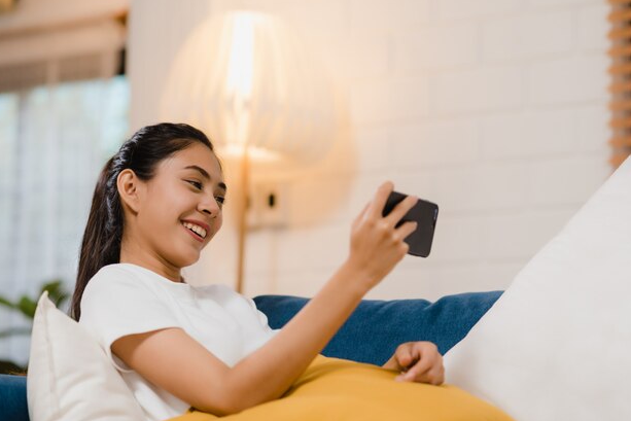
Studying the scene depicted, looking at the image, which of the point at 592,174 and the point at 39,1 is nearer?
the point at 592,174

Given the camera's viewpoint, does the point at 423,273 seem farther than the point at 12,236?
No

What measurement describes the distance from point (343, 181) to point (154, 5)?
2.85 ft

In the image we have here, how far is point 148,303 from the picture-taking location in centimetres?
126

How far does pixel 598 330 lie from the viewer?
4.13 feet

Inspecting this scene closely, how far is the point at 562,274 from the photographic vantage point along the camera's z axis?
1356 mm

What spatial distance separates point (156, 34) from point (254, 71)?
583 millimetres

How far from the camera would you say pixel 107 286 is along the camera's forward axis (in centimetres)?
131

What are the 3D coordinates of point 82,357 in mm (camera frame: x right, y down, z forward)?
(-303, 192, 1169)

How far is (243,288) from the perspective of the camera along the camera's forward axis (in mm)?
2588

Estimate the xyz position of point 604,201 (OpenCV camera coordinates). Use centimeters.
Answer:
(47, -1, 145)

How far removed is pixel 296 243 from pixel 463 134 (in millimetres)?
561

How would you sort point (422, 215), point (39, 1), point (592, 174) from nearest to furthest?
point (422, 215) → point (592, 174) → point (39, 1)

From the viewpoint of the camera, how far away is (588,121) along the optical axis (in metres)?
2.28

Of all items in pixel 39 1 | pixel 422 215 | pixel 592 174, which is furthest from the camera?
pixel 39 1

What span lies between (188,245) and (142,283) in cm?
14

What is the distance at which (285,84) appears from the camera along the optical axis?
2.37 m

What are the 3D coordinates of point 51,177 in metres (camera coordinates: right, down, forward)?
(-1.16, -0.14, 3.93)

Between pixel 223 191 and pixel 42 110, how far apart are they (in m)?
2.70

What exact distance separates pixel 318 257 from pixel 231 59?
60cm

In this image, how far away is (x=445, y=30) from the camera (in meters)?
2.46

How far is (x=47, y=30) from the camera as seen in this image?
3923mm
